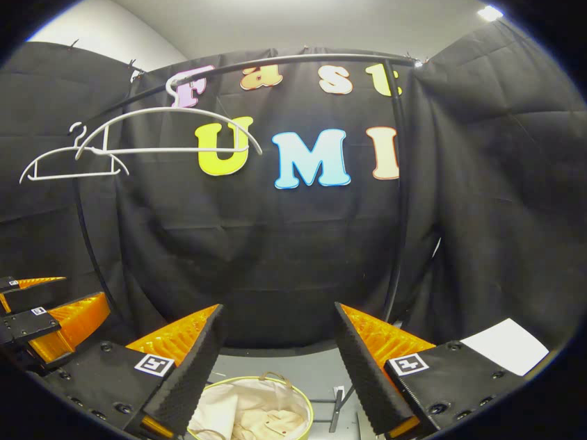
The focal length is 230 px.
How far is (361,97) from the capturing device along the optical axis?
0.95 metres

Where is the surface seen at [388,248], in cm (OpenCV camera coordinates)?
(45.7, 15.6, 99.7)

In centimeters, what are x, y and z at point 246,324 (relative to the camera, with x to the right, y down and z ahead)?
(-23.7, 62.2, 103.4)

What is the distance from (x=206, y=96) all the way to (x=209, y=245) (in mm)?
896

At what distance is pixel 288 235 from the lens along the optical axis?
38.17 inches

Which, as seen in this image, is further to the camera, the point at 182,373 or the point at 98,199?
the point at 98,199

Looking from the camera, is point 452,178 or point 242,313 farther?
point 242,313

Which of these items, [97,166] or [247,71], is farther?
[247,71]

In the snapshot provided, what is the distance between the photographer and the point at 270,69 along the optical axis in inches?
37.43

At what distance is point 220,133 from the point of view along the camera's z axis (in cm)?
97.7

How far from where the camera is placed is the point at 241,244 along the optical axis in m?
0.96

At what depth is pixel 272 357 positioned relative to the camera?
3.763 feet

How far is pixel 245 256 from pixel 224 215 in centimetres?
22.8

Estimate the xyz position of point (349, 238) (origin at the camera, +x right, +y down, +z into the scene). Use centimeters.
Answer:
(25.3, 9.6, 98.0)

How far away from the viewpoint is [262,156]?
3.152 feet

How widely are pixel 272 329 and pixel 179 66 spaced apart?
1863 mm

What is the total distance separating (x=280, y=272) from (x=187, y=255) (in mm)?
447

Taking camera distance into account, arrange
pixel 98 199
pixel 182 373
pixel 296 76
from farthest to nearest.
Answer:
1. pixel 296 76
2. pixel 98 199
3. pixel 182 373

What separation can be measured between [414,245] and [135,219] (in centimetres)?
139.4

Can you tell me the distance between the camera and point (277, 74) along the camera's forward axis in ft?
3.12

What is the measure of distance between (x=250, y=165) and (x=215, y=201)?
0.24 meters

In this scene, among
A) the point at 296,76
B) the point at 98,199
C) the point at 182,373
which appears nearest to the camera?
the point at 182,373

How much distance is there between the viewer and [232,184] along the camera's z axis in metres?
0.96
